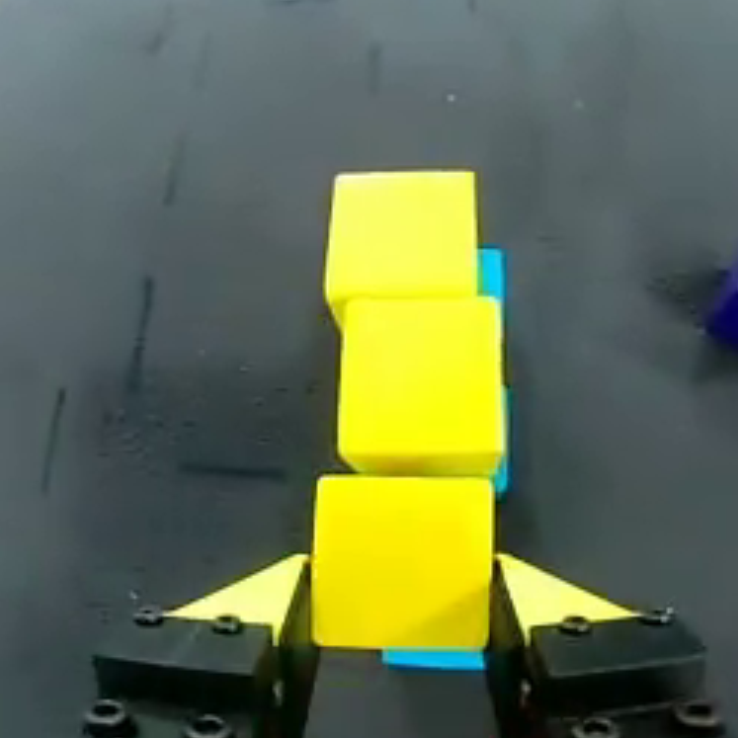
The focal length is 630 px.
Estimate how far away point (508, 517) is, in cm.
18.8
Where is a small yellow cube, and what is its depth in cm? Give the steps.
Position in the image: (419, 386)
Edges: (342, 386), (502, 386)
Size in pixels = 502 − 342 = 160 px
True size ≈ 2.9 cm
Depth = focal length × true size / size in pixels = 630 × 2.9 / 160 = 11.4 cm
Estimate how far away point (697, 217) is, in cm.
22.4
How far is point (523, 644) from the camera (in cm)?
8.2
